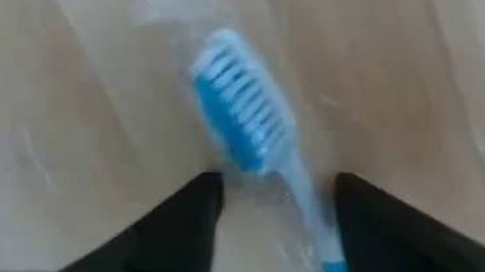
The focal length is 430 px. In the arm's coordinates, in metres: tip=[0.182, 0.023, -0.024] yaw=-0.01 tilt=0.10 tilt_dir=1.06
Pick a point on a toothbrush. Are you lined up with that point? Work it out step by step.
Toothbrush: pixel (243, 106)
Going straight down, the gripper lands at: (275, 188)
Error right in the picture ~ -0.009 m
Error up in the picture ~ 0.025 m
Picture right, in the arm's axes = (cos(yaw), sin(yaw)) = (cos(-0.01), sin(-0.01)) = (1.000, -0.010)
Picture up, in the arm's axes = (-sin(yaw), cos(yaw)) = (0.010, 1.000)
Move = error right * picture right + error up * picture up = -0.009 * (1.000, -0.010) + 0.025 * (0.010, 1.000) = (-0.009, 0.025) m
Target = tip + move = (0.182, 0.023) + (-0.009, 0.025) = (0.173, 0.048) m
Distance to move = sqrt((-0.009)**2 + 0.025**2) = 0.027 m
Lined up (within 0.02 m)? 0.027 >= 0.02, so no
